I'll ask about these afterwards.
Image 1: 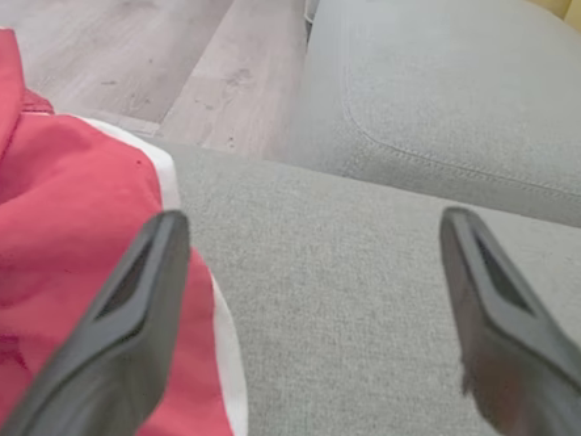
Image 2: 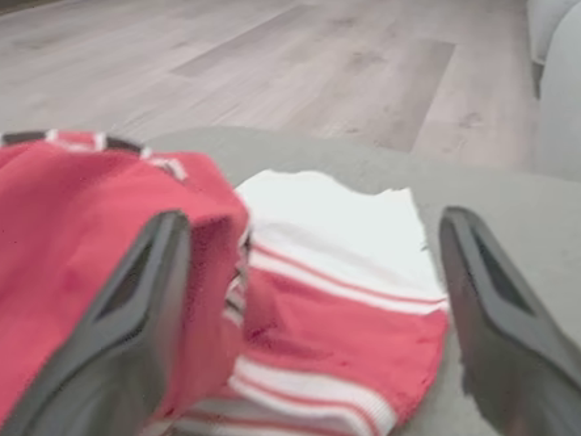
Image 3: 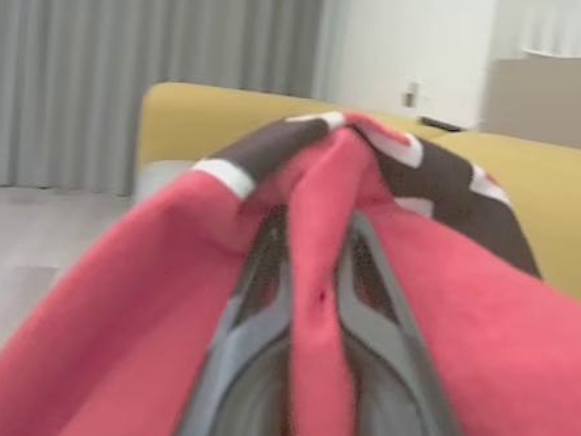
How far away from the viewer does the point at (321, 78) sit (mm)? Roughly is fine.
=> Estimated at 3502 mm.
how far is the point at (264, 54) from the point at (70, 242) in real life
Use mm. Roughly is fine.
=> Estimated: 1637 mm.
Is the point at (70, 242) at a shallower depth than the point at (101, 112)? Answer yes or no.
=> yes
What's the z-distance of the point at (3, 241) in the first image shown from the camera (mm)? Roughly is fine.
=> Maybe 199 mm.
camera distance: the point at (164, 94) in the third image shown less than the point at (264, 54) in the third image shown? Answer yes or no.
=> yes
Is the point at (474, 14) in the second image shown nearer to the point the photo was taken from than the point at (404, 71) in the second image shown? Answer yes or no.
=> no
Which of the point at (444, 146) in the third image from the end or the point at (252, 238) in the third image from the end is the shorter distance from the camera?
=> The point at (252, 238) in the third image from the end is in front.
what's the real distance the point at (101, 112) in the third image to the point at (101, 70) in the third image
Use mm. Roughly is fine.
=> It comes to 222 mm.
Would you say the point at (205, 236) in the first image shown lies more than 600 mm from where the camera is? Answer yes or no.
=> no
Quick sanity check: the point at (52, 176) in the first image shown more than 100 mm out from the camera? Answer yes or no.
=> yes
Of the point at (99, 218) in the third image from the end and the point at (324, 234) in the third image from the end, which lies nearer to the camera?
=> Looks like the point at (99, 218) in the third image from the end.
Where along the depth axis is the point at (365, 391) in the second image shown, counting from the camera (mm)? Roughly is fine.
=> Around 235 mm.
